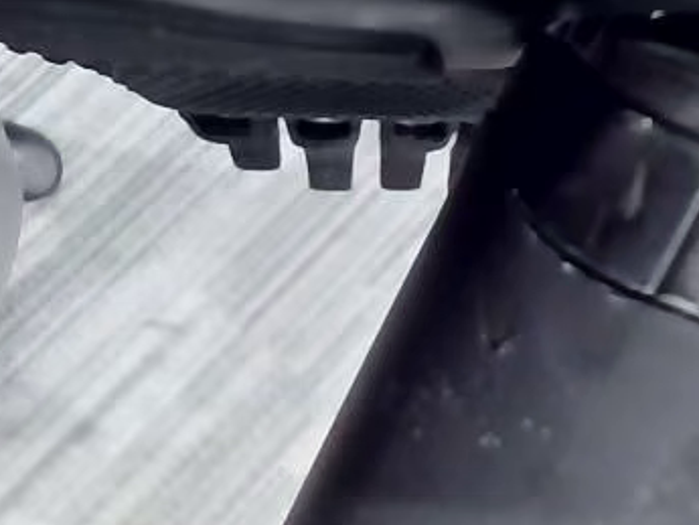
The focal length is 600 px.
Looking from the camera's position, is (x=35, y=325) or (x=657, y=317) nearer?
(x=657, y=317)

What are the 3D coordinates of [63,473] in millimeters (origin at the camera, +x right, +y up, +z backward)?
(-286, -213, -632)

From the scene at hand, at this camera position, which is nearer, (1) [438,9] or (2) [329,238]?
(1) [438,9]

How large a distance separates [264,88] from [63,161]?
1.852 ft

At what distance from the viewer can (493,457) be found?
0.211 ft

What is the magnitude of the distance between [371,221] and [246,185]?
0.142m

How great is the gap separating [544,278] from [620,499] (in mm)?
25

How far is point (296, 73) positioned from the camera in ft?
0.240

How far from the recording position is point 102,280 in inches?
24.02

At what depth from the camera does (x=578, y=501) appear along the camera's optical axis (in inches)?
2.45

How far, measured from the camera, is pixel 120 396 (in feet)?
2.080

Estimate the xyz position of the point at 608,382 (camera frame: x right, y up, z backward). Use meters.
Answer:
(0.027, -0.013, -0.061)

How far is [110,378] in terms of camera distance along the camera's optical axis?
24.72 inches

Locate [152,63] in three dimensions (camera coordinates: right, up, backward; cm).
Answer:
(-2.3, 2.3, -7.3)

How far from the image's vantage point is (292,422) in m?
0.693

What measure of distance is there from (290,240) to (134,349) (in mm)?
191

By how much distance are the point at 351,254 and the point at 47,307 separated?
0.989 feet

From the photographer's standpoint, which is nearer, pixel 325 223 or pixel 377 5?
pixel 377 5

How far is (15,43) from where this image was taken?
0.069m

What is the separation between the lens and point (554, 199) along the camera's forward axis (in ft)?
0.198
